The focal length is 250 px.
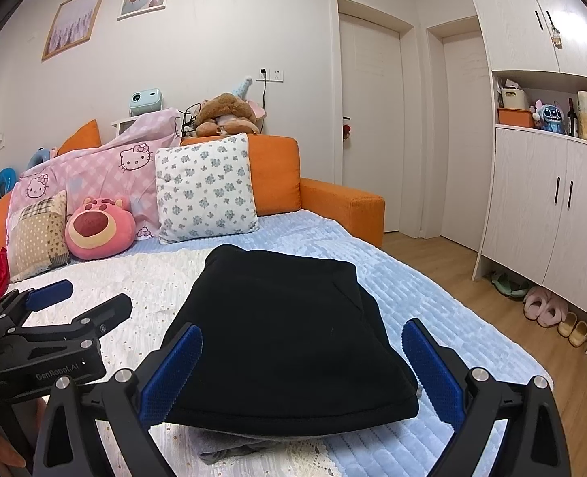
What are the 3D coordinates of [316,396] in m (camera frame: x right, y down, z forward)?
(0.017, 0.122, 0.165)

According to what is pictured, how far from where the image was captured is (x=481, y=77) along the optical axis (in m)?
1.233

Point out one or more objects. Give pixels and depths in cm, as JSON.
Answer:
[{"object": "black garment", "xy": [287, 337], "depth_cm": 21.2}, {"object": "grey garment", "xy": [230, 447], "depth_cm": 16.9}, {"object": "light blue cover", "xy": [404, 285], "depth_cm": 45.2}]

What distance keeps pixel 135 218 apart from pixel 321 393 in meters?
1.072

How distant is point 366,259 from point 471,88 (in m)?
1.986

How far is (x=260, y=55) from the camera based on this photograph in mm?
1213

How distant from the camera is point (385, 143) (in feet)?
6.076

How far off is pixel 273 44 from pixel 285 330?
163.7 centimetres

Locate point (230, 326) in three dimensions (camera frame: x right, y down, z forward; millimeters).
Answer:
(-61, 83, 224)

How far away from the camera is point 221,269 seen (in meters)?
0.351

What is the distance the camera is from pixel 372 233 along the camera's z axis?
0.825 meters

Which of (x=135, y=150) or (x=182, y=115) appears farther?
(x=182, y=115)

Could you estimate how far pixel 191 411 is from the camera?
14.8 centimetres

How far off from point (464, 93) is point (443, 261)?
1439mm

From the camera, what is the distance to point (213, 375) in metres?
0.175

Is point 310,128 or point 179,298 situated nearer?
point 179,298

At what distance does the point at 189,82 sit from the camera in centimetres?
112.6

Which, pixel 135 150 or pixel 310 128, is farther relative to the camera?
pixel 310 128
